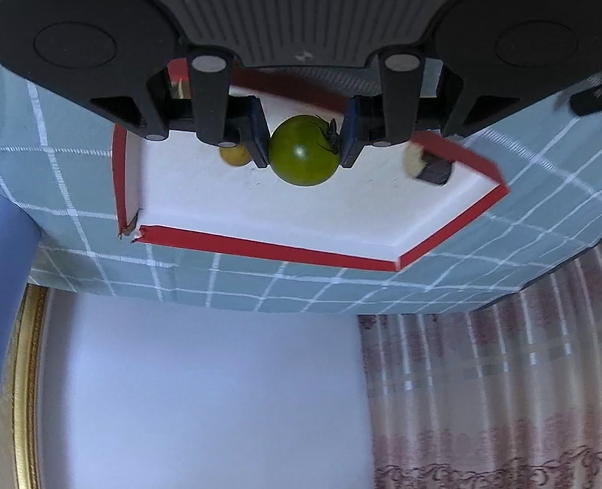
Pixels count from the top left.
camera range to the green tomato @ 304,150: 0.12 meters
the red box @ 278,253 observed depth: 0.35 meters
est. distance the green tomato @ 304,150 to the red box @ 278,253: 0.23 meters
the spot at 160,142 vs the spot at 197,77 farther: the spot at 160,142
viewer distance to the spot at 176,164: 0.25 meters
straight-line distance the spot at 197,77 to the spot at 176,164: 0.21 meters
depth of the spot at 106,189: 0.27 meters
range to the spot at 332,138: 0.13 meters
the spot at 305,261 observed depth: 0.36 meters
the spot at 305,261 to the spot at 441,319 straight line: 0.92 meters
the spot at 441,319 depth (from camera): 1.09 meters
